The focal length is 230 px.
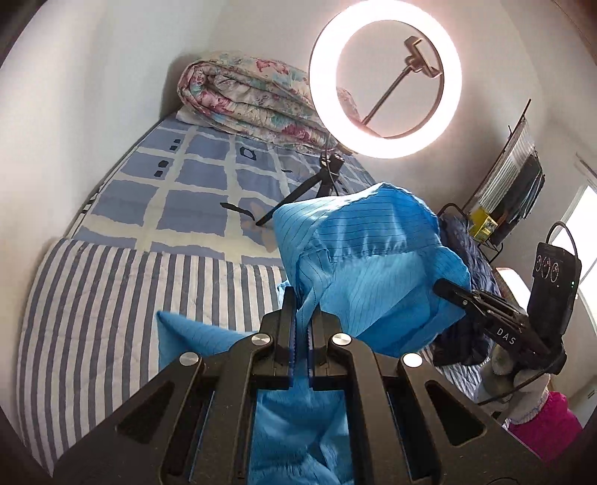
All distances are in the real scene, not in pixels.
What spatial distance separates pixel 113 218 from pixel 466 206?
229.1cm

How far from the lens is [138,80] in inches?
14.22

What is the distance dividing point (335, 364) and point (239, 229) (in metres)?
0.387

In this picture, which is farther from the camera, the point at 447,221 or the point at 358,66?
the point at 358,66

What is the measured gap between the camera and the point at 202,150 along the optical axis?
0.620 m

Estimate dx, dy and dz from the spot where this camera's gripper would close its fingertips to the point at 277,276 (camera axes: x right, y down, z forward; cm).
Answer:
(-3.7, 3.9, 24.4)

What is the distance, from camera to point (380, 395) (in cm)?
4.8

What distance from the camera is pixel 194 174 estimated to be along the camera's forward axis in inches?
20.12

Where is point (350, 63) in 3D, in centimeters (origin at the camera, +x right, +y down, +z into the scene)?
(31.2, -104.0, 110.9)

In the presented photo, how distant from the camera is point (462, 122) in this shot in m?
1.459

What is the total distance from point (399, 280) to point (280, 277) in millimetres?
249

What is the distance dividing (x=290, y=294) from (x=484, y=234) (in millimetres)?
2678

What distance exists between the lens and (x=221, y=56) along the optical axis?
1.937ft

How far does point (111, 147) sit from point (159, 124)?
1.177 feet

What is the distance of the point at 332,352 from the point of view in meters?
0.073

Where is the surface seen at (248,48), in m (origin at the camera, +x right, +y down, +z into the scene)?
(-0.284, -1.017, 0.944)

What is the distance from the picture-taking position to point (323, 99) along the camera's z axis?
0.262 metres

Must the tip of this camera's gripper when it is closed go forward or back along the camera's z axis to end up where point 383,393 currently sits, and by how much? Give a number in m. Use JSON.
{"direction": "back", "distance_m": 0.082}

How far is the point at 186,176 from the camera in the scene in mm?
493

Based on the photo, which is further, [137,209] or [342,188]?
[342,188]

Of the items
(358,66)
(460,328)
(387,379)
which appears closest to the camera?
(387,379)

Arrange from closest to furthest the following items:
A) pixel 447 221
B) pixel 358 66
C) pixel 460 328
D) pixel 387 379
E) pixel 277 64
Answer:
1. pixel 387 379
2. pixel 460 328
3. pixel 447 221
4. pixel 277 64
5. pixel 358 66

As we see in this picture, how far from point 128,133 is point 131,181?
7.07 inches

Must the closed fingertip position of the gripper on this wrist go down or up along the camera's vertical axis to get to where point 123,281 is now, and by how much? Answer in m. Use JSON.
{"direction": "down", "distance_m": 0.033}

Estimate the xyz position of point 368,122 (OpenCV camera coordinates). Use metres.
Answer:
(0.105, -0.166, 0.311)

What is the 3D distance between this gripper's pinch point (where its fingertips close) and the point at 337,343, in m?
0.059
